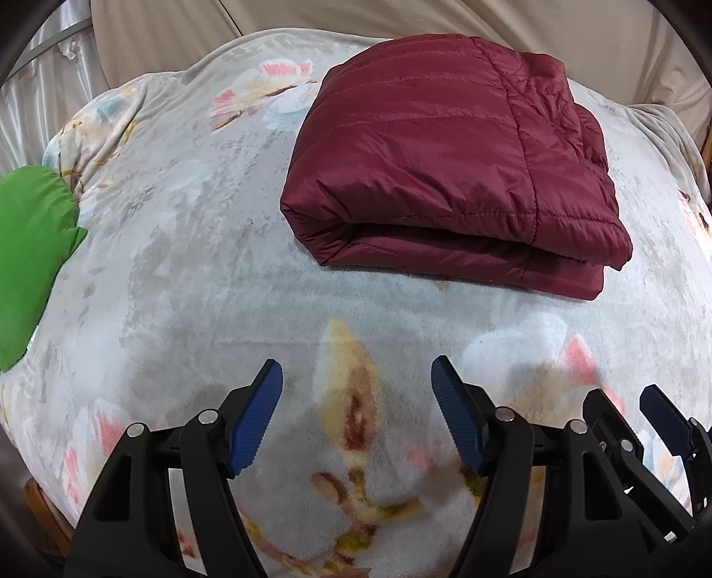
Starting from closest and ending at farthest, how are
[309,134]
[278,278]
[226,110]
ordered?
[309,134] → [278,278] → [226,110]

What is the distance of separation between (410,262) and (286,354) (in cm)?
9.3

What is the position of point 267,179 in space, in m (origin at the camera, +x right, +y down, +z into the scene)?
(-0.085, -0.108, 0.242)

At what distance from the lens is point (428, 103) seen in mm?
128

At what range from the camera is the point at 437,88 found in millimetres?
133

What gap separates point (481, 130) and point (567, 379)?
0.523ft

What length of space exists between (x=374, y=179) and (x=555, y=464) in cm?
13.5

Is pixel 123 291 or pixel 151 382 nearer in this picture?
pixel 151 382

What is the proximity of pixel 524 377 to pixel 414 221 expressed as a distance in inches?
4.45

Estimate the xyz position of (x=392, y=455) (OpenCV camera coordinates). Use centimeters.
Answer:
(2.0, 8.6, 12.6)

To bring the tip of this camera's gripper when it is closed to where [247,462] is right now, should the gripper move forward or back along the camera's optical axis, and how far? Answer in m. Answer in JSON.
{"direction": "back", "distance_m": 0.060}

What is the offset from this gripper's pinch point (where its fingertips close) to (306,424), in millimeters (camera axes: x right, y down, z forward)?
(-26, 39, 7)

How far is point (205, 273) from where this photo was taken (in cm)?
19.4

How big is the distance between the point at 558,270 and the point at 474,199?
0.082 meters

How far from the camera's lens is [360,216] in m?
0.135

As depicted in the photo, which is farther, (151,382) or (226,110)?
(226,110)

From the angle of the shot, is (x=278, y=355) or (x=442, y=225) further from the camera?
(x=278, y=355)

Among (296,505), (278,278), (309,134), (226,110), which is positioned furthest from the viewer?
(226,110)

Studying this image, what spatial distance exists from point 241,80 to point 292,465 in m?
0.555

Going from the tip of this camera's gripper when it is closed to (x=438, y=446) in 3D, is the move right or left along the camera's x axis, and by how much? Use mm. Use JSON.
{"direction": "right", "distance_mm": 45}

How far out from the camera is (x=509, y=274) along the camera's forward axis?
0.495 ft

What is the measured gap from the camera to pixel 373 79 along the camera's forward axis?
0.150 m

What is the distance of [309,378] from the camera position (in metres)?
0.150

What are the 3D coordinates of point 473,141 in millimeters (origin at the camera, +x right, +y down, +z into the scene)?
(60, -76, 115)

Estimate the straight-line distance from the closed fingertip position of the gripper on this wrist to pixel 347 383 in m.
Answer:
0.024

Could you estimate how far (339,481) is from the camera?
0.121 m

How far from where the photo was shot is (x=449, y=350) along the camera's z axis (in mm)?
150
